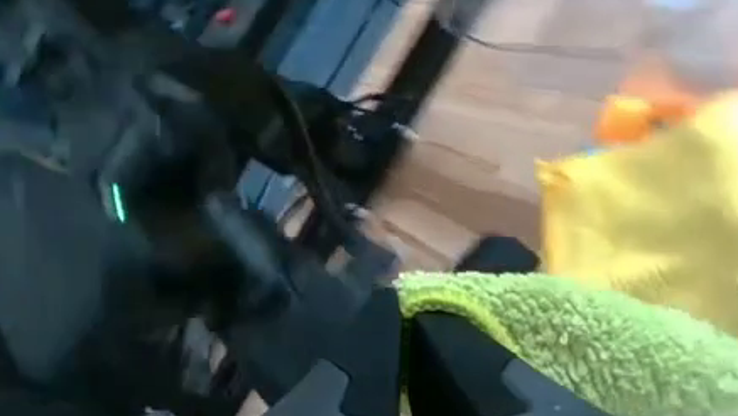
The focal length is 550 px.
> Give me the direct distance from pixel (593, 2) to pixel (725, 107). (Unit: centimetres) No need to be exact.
28 cm
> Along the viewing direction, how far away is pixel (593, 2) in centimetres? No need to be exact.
52 cm
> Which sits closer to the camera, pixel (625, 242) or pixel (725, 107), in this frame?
pixel (725, 107)
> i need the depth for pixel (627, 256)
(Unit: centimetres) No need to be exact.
32 cm
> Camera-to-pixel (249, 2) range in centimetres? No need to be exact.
95 cm
